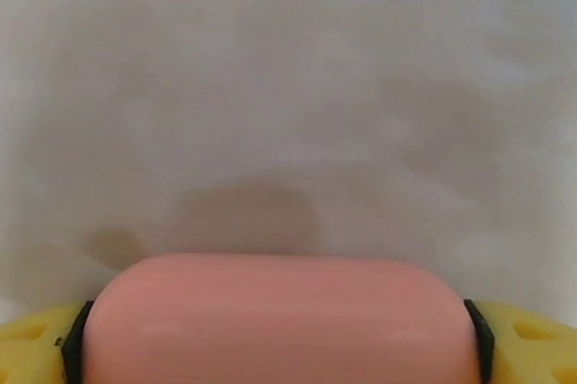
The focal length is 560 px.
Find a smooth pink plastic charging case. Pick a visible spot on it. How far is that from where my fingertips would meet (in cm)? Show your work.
Where the fingertips would meet: pixel (280, 335), depth ≈ 9.3 cm
Smooth pink plastic charging case: pixel (221, 356), depth ≈ 7.1 cm
Forward = object depth − fingertip depth = 7.1 − 9.3 = -2.2 cm
Right of the fingertips ≈ -0.8 cm
Down from the fingertips ≈ -0.6 cm
Total distance = √(forward² + right² + down²) = √((-2.2)² + (-0.8)² + (-0.6)²) = 2.4 cm
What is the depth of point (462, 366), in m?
0.074
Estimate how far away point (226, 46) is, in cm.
9.0
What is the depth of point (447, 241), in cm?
9.7
